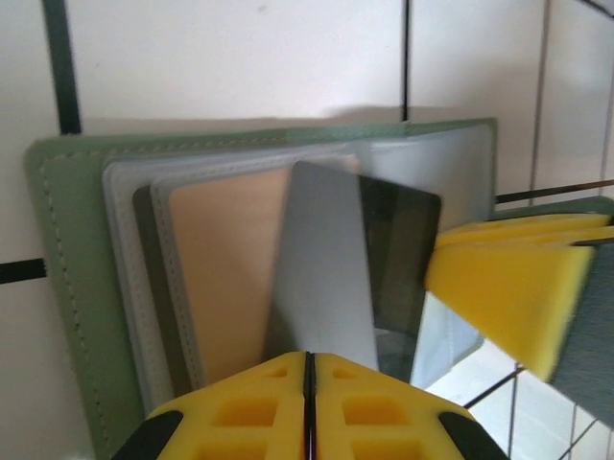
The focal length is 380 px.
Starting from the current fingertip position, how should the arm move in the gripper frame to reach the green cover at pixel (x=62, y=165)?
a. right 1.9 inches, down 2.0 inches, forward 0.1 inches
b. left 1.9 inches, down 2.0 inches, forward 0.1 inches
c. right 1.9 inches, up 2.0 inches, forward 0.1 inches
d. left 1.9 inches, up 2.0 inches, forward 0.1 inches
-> d
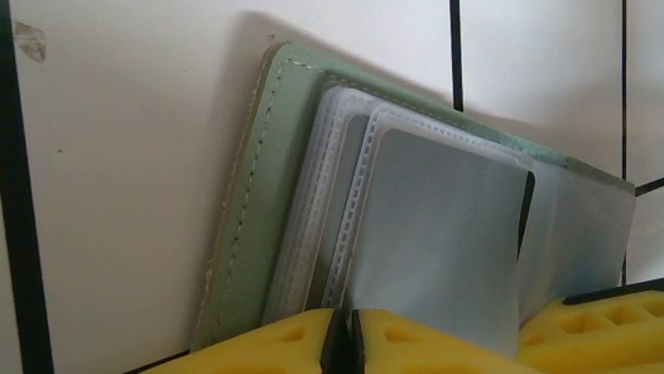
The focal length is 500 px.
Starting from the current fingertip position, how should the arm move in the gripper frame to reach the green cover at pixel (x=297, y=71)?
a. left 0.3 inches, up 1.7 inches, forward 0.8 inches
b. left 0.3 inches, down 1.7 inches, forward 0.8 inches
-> a
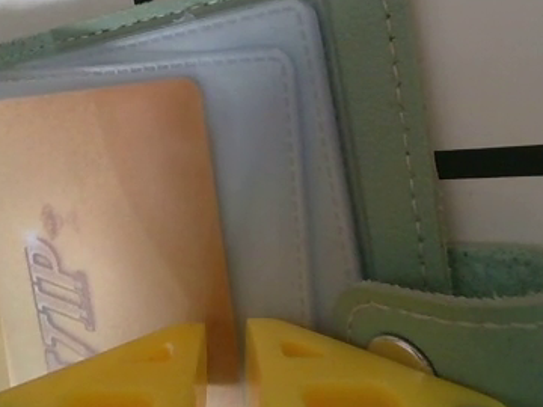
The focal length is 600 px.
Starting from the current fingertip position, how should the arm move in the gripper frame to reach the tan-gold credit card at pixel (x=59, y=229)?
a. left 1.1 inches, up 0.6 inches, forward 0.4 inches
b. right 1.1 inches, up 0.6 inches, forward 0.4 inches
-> a
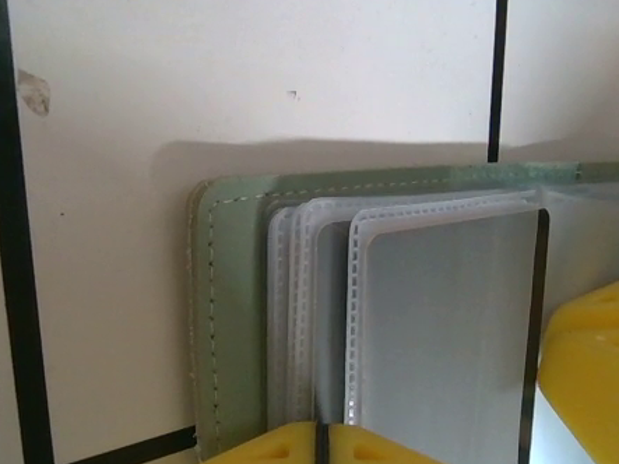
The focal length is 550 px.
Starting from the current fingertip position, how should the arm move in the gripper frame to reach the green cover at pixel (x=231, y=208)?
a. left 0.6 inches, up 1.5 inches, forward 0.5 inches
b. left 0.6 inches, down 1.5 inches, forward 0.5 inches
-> a
